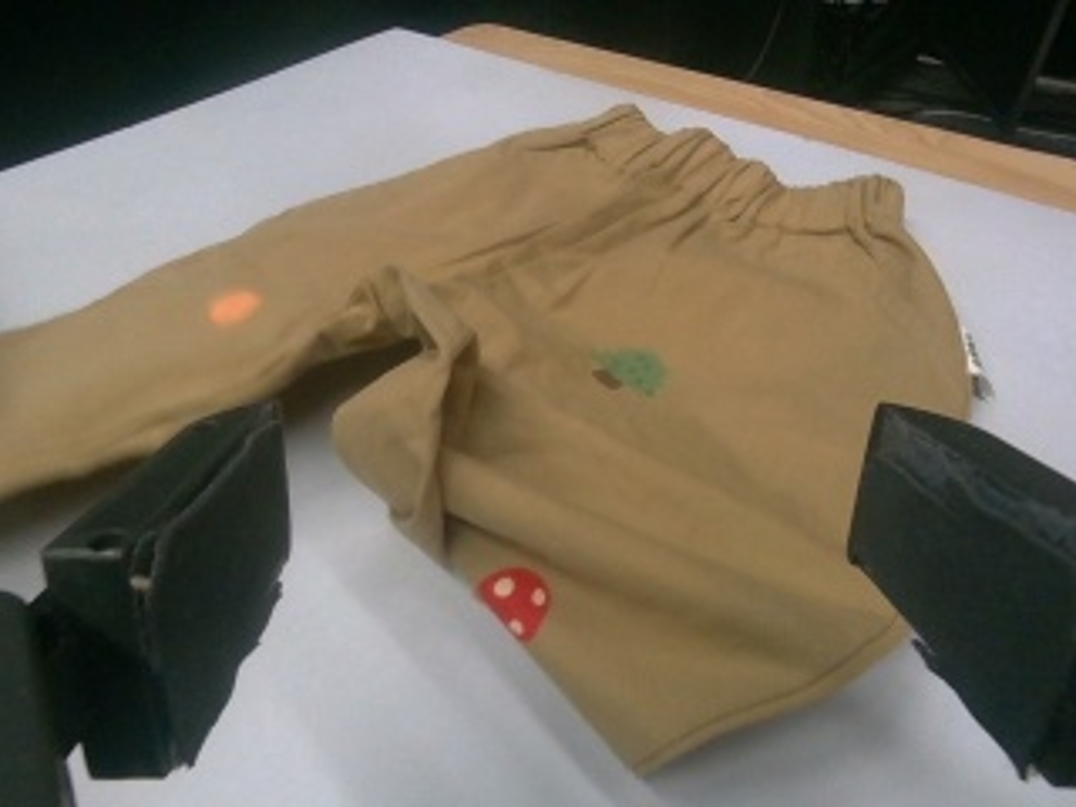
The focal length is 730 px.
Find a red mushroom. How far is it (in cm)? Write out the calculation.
Location: (512, 603)
Edges: (494, 572), (542, 619)
Apparent span = sqrt((542 - 494)^2 + (619 - 572)^2) = 67 px
True span: about 1.8 cm
Depth = focal length * true span / apparent span = 730 * 1.8 / 67 = 19.6 cm
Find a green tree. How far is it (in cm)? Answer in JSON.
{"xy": [633, 368], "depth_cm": 27.6}
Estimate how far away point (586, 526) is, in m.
0.191
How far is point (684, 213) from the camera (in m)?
0.347
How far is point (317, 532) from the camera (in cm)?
24.9
